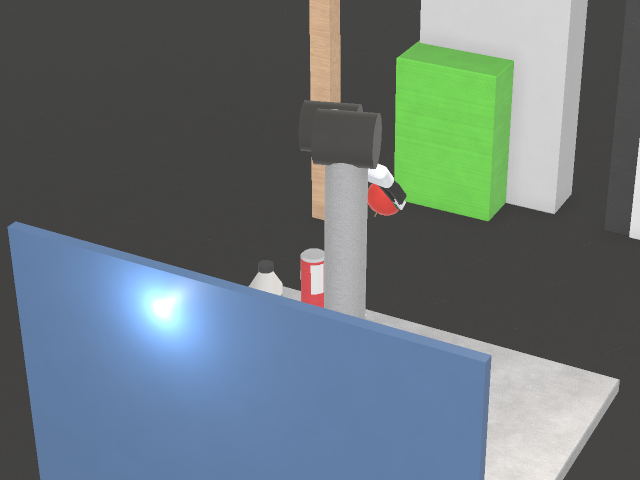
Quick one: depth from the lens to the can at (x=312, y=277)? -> roughly 9.4 feet
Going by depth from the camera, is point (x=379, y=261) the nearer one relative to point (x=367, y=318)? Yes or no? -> no
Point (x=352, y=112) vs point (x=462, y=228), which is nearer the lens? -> point (x=352, y=112)
